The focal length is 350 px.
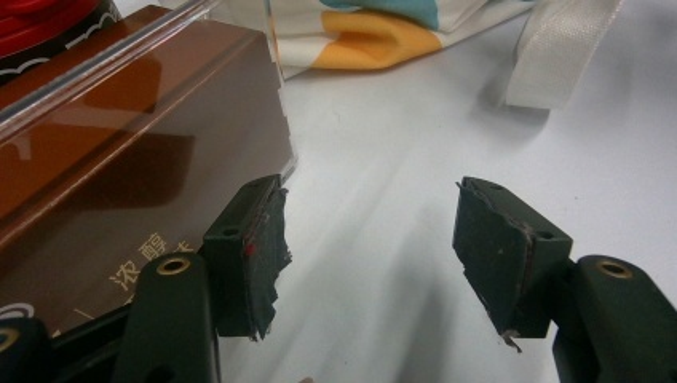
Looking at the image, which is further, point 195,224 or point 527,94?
point 527,94

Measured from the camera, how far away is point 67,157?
71 millimetres

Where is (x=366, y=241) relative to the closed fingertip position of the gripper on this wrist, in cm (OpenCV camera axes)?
(0.0, 1.1, 1.3)

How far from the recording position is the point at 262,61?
107 millimetres

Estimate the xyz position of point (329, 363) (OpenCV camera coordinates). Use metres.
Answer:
(-0.003, 0.051, 0.102)

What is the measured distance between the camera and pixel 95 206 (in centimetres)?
7.5

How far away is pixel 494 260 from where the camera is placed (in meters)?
0.07

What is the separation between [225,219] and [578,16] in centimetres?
13.3

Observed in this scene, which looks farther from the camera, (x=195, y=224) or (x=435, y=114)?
(x=435, y=114)

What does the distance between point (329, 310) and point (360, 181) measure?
5.4 centimetres

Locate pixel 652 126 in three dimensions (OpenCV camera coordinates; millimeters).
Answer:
(143, -30, 157)

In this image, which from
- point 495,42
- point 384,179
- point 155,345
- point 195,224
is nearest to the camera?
point 155,345

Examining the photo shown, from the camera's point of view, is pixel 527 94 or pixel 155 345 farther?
pixel 527 94

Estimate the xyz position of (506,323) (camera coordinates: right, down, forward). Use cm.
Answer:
(3.4, 2.6, 7.0)

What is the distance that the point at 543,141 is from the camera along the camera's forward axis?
154 mm

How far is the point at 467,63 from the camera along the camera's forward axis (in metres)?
0.19

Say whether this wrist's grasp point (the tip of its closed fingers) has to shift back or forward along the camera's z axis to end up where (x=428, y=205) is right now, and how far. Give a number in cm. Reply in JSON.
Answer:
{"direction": "forward", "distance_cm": 2.2}

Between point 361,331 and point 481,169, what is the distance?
0.08 meters

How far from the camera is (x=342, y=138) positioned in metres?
0.16

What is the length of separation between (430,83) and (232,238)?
0.15 meters

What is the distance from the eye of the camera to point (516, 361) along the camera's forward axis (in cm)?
10.1

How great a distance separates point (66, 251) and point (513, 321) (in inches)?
3.67

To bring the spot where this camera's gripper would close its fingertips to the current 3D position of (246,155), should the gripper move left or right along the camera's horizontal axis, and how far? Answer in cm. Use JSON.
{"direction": "left", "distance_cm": 4.1}

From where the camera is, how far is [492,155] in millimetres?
149

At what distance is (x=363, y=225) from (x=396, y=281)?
0.96 inches

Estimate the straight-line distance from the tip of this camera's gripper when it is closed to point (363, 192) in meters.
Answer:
0.03

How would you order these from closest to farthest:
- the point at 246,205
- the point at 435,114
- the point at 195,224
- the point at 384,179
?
the point at 246,205 → the point at 195,224 → the point at 384,179 → the point at 435,114
